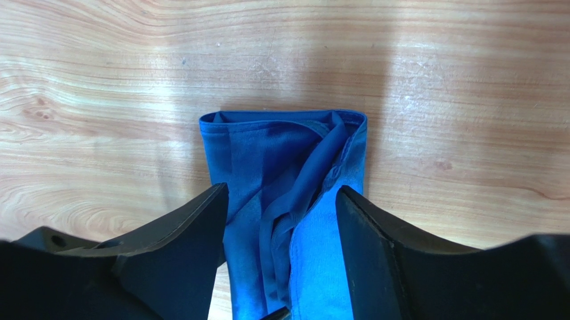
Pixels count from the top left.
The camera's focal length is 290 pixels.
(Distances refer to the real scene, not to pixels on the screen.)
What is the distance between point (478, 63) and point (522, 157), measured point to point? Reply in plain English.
Close to 2.3 inches.
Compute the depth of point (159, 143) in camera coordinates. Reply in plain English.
It's roughly 7.9 inches from the lens.
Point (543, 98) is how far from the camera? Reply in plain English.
5.5 inches.
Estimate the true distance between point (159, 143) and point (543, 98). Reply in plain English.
8.8 inches or so.
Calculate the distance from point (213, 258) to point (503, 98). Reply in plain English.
~6.3 inches
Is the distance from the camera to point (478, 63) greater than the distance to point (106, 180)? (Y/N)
N.
